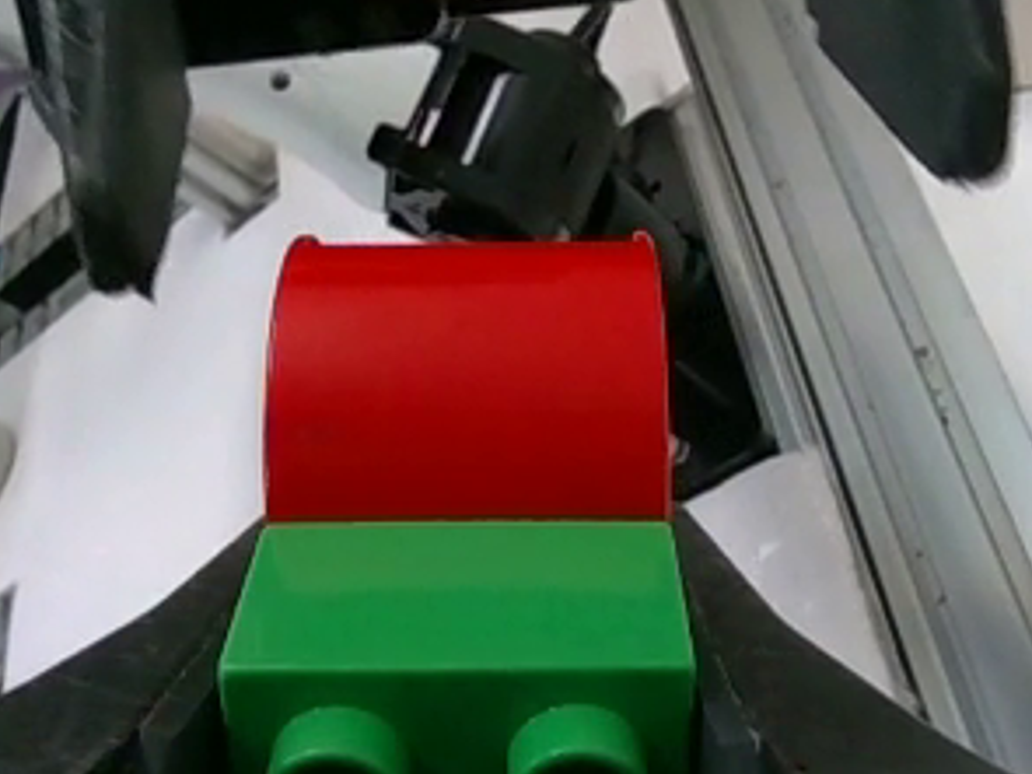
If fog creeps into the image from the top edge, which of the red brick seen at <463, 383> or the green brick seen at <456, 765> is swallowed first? the red brick
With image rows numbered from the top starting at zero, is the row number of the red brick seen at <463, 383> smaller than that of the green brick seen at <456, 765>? yes
